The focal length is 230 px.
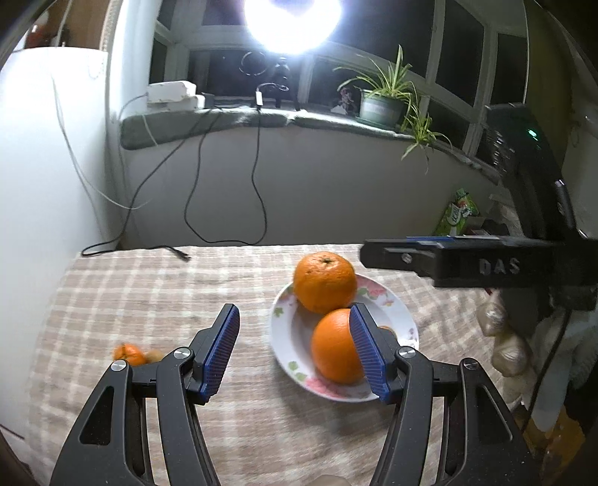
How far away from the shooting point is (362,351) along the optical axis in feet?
0.316

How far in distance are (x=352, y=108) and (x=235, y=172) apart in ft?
3.166

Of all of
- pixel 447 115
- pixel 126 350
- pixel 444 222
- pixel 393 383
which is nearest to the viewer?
pixel 393 383

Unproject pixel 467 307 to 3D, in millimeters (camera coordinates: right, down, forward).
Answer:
(318, 108, 326)

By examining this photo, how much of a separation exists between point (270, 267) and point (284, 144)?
0.342 m

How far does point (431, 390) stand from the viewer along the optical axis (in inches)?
2.14

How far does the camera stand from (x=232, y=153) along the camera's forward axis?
51.0 centimetres

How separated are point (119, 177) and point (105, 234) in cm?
15.6

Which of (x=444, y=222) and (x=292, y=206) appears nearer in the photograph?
(x=292, y=206)

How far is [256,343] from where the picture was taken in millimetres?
244

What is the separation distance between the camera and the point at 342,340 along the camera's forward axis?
191 millimetres

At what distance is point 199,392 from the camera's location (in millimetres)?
62

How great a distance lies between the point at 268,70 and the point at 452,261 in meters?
1.370

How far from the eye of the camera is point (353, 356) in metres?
0.185

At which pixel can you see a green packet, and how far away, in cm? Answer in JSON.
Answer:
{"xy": [458, 213], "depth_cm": 75.9}

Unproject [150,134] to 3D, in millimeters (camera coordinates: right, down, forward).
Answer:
(-341, -269, 414)

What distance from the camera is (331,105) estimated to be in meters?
1.143

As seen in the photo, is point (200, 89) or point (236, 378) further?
point (200, 89)
